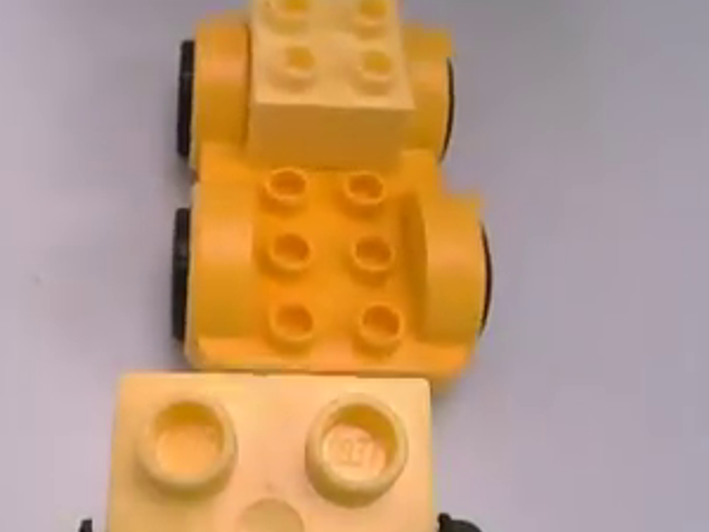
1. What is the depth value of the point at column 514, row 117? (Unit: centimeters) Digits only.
24.1
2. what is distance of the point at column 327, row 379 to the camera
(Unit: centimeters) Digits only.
9.4
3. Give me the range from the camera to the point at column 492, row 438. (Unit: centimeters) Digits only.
19.0
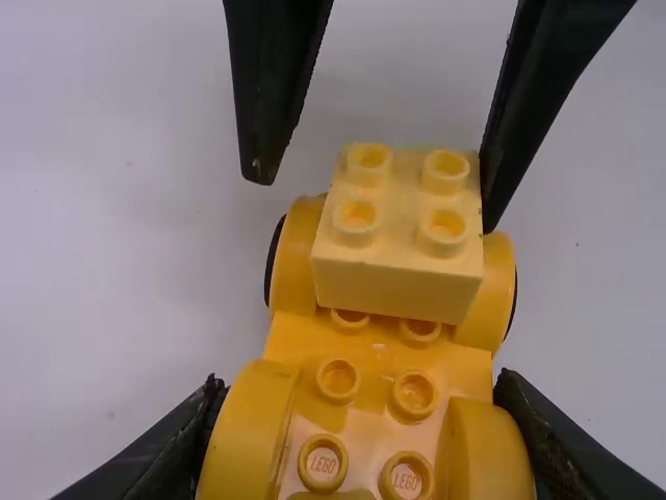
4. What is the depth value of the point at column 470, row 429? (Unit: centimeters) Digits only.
7.5
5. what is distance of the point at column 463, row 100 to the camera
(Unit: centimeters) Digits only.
18.7
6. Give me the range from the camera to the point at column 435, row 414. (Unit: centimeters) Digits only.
8.2
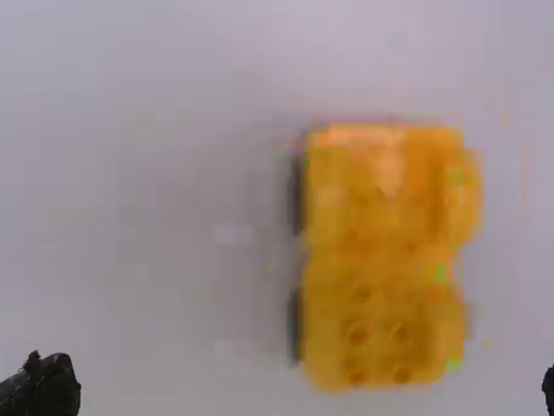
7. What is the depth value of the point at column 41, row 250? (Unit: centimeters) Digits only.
17.2
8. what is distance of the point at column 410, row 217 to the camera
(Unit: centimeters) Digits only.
14.8
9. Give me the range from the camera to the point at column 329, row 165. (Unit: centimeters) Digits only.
14.6
